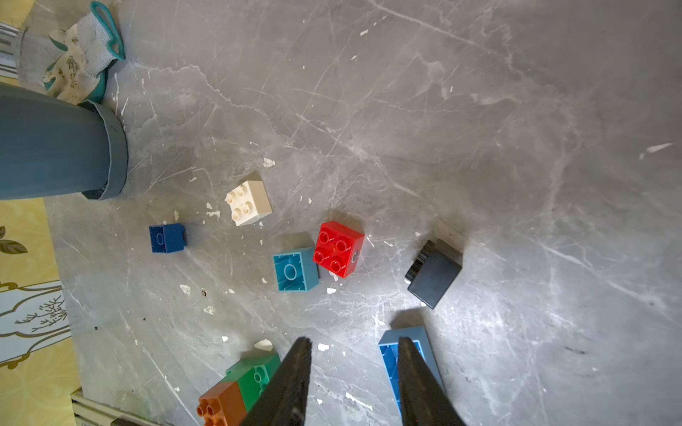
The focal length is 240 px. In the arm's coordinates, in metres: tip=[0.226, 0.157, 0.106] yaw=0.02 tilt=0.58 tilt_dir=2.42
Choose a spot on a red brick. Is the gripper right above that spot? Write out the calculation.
Red brick: at (337, 248)
Spot straight below the gripper: (407, 274)
Error right in the picture ≈ -0.049 m
Error up in the picture ≈ 0.019 m
Picture right, in the arm's axes = (cos(yaw), sin(yaw)) = (cos(0.02), sin(0.02)) = (1.000, 0.020)
Picture up, in the arm's axes = (-sin(yaw), cos(yaw)) = (-0.020, 1.000)
Move = error right × picture right + error up × picture up = -0.049 × (1.000, 0.020) + 0.019 × (-0.020, 1.000) = (-0.049, 0.018) m
New position = tip + move = (0.226, 0.157) + (-0.049, 0.018) = (0.177, 0.175) m
Distance to move = √((-0.049)² + 0.018²) = 0.052 m
Lined up (within 0.02 m)? 0.052 ≥ 0.02, so no
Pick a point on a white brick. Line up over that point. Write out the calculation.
White brick: at (248, 203)
Spot straight below the gripper: (407, 274)
Error right in the picture ≈ -0.142 m
Error up in the picture ≈ 0.049 m
Picture right, in the arm's axes = (cos(yaw), sin(yaw)) = (cos(0.02), sin(0.02)) = (1.000, 0.020)
Picture up, in the arm's axes = (-sin(yaw), cos(yaw)) = (-0.020, 1.000)
Move = error right × picture right + error up × picture up = -0.142 × (1.000, 0.020) + 0.049 × (-0.020, 1.000) = (-0.143, 0.046) m
New position = tip + move = (0.226, 0.157) + (-0.143, 0.046) = (0.083, 0.203) m
Distance to move = √((-0.143)² + 0.046²) = 0.150 m
Lined up before the move (within 0.02 m)? 0.150 ≥ 0.02, so no
